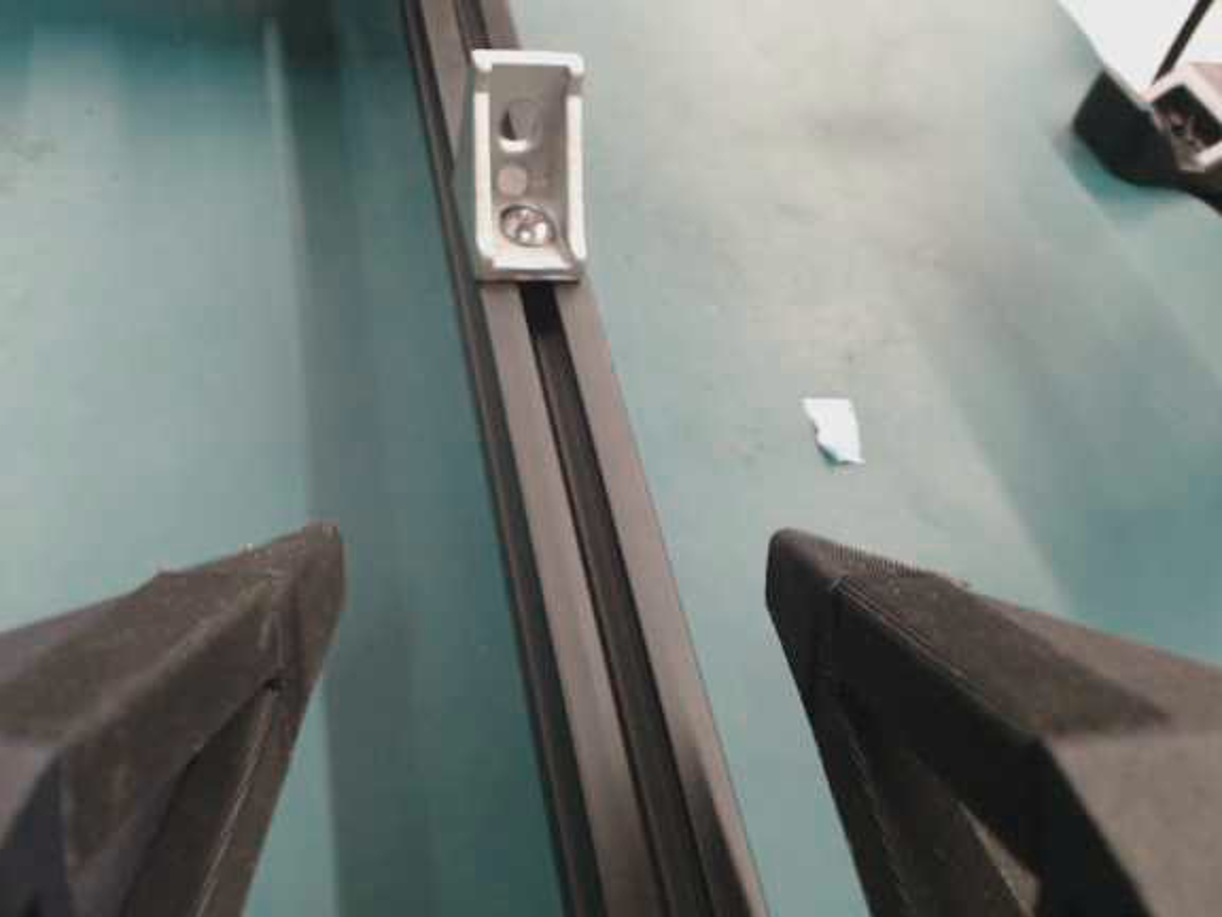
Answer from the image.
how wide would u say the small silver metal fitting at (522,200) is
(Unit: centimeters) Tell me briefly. Around 2 cm, I'd say.
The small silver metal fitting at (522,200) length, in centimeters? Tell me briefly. 4 cm.
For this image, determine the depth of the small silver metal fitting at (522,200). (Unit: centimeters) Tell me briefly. 23 cm, roughly.
